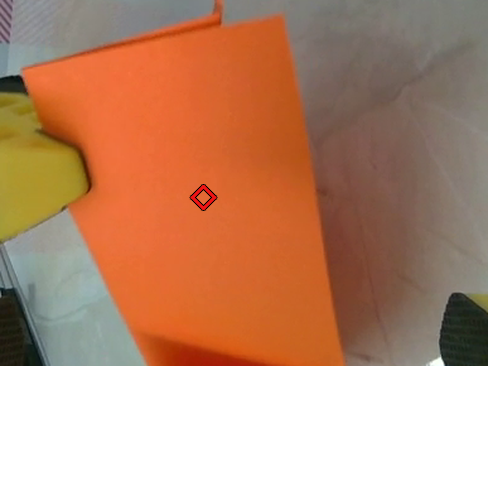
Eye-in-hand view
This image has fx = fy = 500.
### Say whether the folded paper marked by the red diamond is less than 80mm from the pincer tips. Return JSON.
{"answer": true}

